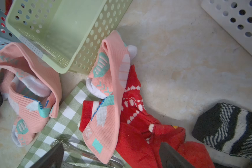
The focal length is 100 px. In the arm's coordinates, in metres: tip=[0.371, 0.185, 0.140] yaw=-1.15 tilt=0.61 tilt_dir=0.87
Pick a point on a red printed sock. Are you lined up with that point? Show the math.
Red printed sock: pixel (137, 116)
Where the gripper would land if it went straight down: (126, 122)
Offset right in the picture ≈ 0.017 m
Offset up in the picture ≈ 0.006 m
Picture right, in the arm's axes = (cos(yaw), sin(yaw)) = (cos(-1.15), sin(-1.15)) = (0.408, -0.913)
Picture up, in the arm's axes = (-sin(yaw), cos(yaw)) = (0.913, 0.408)
Move = offset right * picture right + offset up * picture up = 0.017 * (0.408, -0.913) + 0.006 * (0.913, 0.408) = (0.012, -0.013) m
Goal = tip + move = (0.371, 0.185) + (0.012, -0.013) = (0.383, 0.172) m
Distance to move = sqrt(0.012^2 + (-0.013)^2) = 0.018 m
Lined up (within 0.02 m)? 0.018 < 0.02, so yes
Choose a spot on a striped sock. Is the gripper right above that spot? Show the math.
Striped sock: pixel (224, 129)
Where the gripper would land if it went straight down: (126, 122)
Offset right in the picture ≈ 0.154 m
Offset up in the picture ≈ -0.003 m
Picture right, in the arm's axes = (cos(yaw), sin(yaw)) = (cos(-1.15), sin(-1.15)) = (0.408, -0.913)
Picture up, in the arm's axes = (-sin(yaw), cos(yaw)) = (0.913, 0.408)
Move = offset right * picture right + offset up * picture up = 0.154 * (0.408, -0.913) + (-0.003) * (0.913, 0.408) = (0.060, -0.142) m
Goal = tip + move = (0.371, 0.185) + (0.060, -0.142) = (0.431, 0.043) m
Distance to move = sqrt(0.060^2 + (-0.142)^2) = 0.154 m
Lined up (within 0.02 m)? 0.154 >= 0.02, so no
